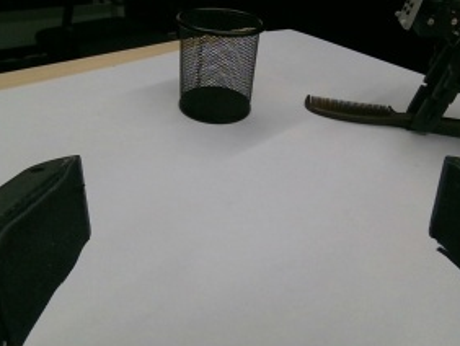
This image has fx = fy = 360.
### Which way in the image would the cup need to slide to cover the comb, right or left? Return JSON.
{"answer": "right"}

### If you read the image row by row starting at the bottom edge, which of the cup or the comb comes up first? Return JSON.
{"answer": "the comb"}

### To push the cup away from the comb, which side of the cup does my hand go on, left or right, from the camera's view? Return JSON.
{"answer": "right"}

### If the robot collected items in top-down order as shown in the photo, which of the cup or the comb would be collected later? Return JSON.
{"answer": "the comb"}

